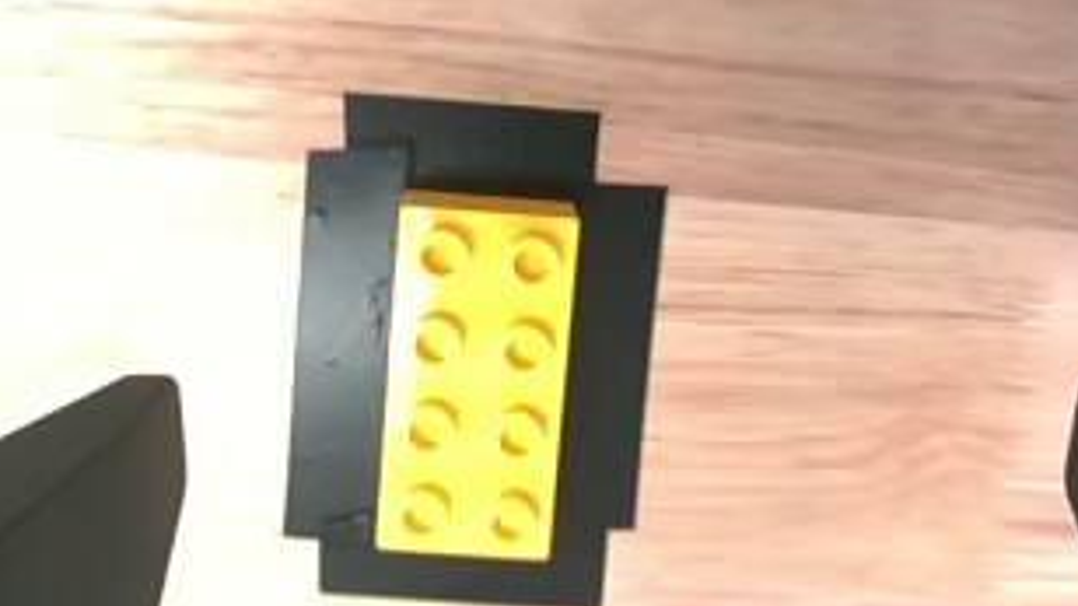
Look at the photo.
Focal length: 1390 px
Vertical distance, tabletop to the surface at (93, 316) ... 0.0 cm.
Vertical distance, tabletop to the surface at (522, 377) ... 2.4 cm.
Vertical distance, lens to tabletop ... 26.8 cm.
